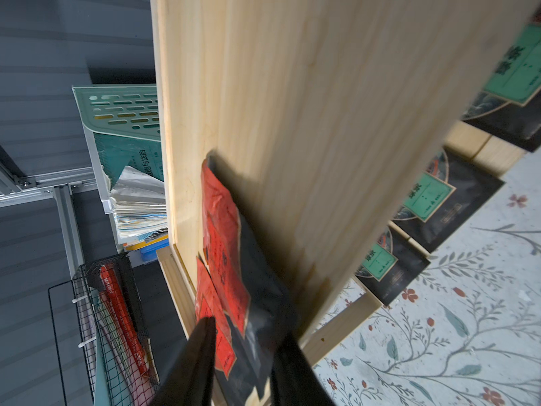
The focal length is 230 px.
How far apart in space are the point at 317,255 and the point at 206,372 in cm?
5.3

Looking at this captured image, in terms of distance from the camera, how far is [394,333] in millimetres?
308

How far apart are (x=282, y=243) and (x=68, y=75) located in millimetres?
470

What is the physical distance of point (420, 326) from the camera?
281mm

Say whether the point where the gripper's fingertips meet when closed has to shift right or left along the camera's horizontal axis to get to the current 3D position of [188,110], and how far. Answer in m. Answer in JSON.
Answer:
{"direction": "left", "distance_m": 0.040}

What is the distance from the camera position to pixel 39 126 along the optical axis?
0.386m

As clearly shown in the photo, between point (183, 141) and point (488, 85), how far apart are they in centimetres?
21.3

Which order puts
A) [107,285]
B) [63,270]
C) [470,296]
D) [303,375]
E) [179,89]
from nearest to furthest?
[303,375], [179,89], [470,296], [107,285], [63,270]

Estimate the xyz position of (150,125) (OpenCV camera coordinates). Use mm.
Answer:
(-196, -117, 348)

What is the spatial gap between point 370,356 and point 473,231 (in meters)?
0.219

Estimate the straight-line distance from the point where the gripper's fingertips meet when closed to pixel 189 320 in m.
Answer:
0.151

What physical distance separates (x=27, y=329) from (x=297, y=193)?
2.239 ft

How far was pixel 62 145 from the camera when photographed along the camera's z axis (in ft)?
1.486

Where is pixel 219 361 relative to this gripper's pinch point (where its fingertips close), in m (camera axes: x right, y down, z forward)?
(-0.029, 0.064, 0.077)

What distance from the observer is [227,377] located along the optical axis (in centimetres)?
16.6

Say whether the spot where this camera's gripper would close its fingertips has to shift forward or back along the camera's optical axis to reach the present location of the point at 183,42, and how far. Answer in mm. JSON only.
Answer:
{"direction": "forward", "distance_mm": 22}

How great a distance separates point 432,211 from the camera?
21.7cm

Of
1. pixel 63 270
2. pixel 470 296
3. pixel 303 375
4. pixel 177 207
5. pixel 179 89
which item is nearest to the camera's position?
pixel 303 375

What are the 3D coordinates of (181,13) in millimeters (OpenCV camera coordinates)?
(-47, -92, 113)

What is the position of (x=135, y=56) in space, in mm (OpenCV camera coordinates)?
(-232, -235, 362)

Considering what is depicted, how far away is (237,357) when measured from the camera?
148 millimetres

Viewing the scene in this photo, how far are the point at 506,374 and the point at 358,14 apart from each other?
0.318m

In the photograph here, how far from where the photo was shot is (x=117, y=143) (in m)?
0.313

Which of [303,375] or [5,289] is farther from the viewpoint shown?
[5,289]

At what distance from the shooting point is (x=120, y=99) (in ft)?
1.117

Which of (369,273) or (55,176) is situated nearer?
(369,273)

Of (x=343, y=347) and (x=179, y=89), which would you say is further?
(x=343, y=347)
